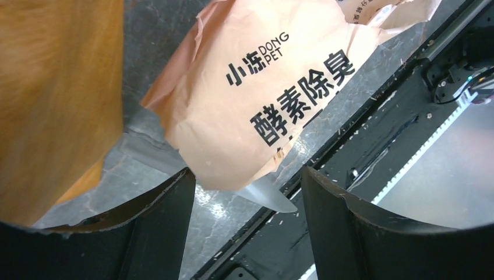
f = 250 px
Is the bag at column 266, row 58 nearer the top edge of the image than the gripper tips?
Yes.
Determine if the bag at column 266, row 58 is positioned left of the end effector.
no
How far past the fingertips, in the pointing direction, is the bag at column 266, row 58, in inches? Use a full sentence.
Looking down the gripper's axis, the fingertips are behind the bag at column 266, row 58 by 2.7 inches.
